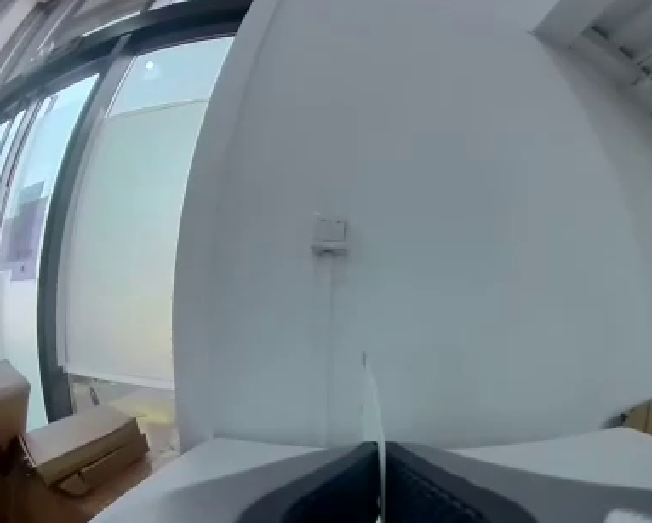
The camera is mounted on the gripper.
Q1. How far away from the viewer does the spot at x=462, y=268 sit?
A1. 0.605 metres or so.

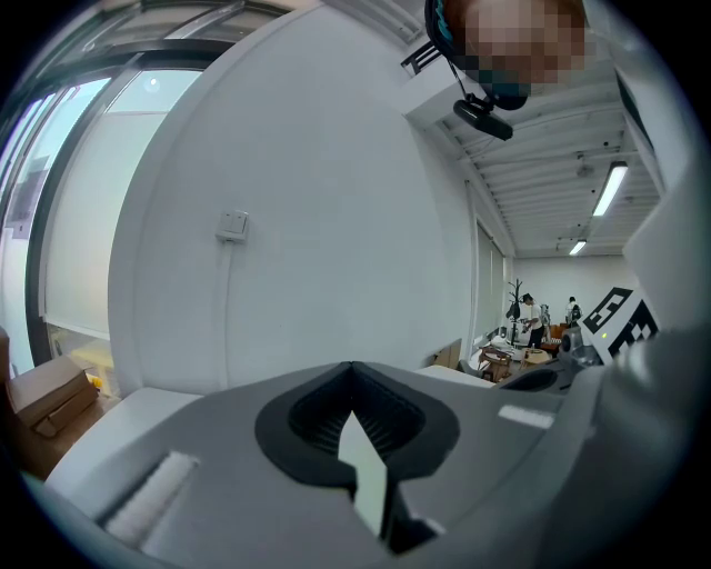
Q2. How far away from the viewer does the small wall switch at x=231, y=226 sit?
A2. 0.415 metres or so.

